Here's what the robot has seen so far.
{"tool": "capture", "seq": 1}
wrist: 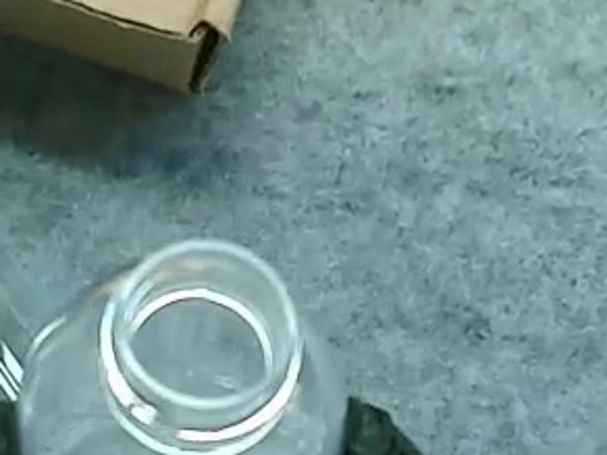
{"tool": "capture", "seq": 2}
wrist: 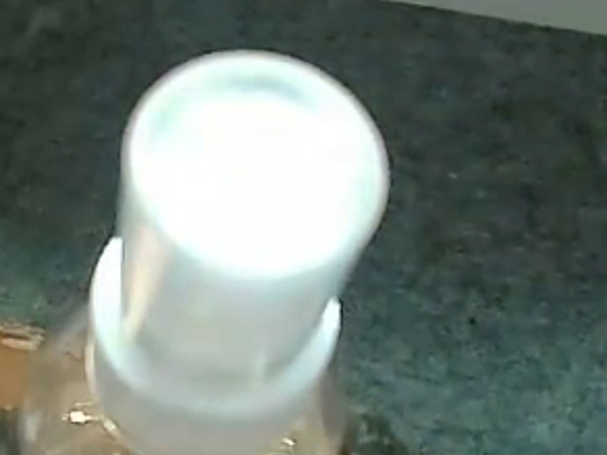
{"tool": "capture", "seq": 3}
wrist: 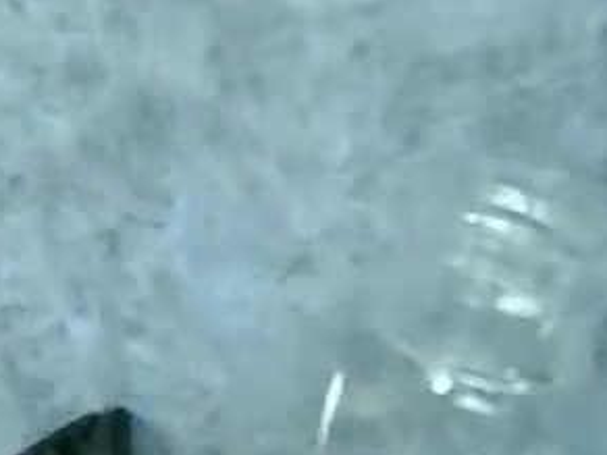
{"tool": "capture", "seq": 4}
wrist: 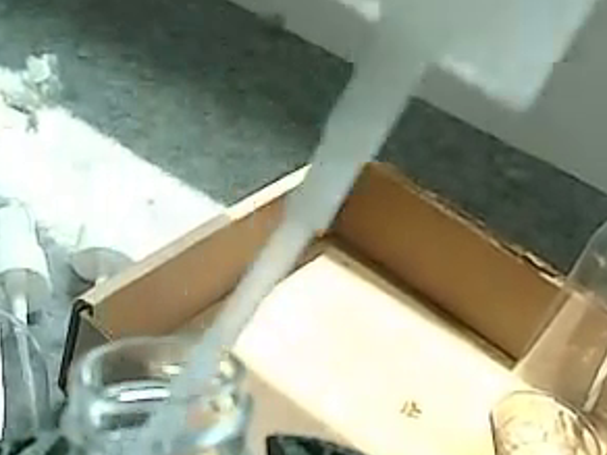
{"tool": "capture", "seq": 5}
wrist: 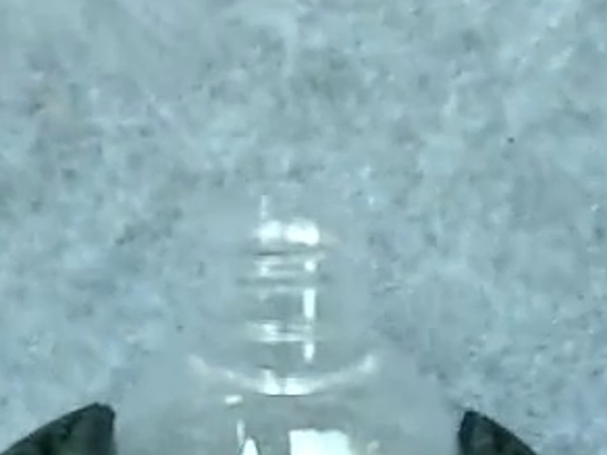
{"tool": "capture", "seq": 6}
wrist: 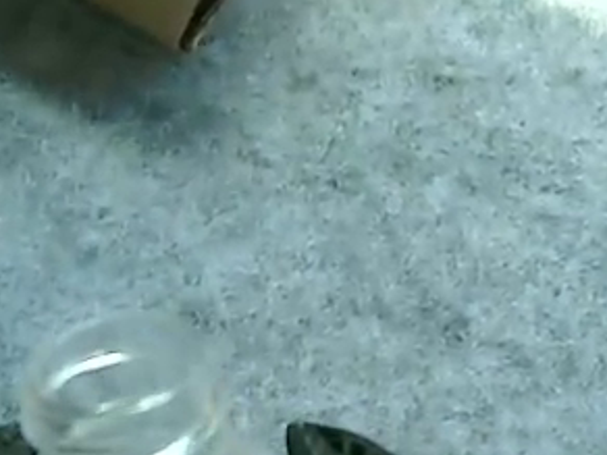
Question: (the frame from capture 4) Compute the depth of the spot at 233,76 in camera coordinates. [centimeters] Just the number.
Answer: 47.7

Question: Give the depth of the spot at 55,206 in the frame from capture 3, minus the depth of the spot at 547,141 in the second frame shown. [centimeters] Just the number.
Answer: -16.9

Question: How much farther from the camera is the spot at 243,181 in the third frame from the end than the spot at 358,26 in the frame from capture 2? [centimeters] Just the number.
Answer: 12.7

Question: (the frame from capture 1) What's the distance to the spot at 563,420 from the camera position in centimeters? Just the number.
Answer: 22.9

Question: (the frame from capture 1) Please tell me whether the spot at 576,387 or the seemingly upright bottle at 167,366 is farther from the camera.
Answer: spot at 576,387

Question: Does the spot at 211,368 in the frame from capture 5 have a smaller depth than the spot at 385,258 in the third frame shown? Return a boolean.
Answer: False

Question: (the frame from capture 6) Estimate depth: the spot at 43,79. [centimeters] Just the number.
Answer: 20.0

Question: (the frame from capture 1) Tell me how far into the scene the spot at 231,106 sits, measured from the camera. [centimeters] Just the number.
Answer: 22.8

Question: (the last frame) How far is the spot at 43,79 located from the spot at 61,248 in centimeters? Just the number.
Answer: 3.7

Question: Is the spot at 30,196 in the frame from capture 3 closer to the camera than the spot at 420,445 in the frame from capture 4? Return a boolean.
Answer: True

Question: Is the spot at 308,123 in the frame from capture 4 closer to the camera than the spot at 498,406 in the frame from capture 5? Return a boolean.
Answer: False

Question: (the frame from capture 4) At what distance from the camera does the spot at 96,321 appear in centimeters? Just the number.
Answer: 27.0

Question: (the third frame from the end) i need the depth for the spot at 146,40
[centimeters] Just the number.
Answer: 47.9

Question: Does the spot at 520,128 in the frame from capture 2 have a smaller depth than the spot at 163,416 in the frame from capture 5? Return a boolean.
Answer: False

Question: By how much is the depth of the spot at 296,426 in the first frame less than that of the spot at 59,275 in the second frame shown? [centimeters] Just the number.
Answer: 10.7

